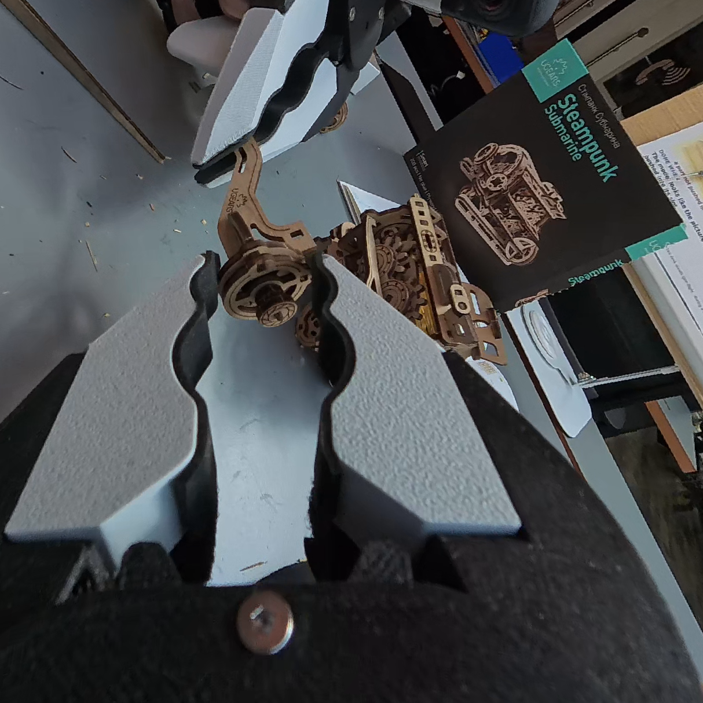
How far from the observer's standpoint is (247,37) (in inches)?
6.29

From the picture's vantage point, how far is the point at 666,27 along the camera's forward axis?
3.873 meters

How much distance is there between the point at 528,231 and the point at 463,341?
0.287 m

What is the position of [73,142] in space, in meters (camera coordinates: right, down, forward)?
(-0.117, -0.089, 0.170)

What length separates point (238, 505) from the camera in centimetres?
18.2

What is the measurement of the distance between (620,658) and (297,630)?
0.116ft

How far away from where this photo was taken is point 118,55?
209mm

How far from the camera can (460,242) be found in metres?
0.482

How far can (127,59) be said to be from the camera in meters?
0.213

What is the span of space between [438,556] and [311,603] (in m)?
0.020

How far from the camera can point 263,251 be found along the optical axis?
0.442 ft

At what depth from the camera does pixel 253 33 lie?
159mm

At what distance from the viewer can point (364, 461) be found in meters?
0.076

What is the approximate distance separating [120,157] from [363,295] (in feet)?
0.494

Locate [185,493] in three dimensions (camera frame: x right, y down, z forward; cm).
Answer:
(-2.6, 2.1, 7.0)

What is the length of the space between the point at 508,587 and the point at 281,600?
2.8cm

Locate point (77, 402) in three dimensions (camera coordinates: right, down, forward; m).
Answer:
(-0.049, 0.009, 0.077)
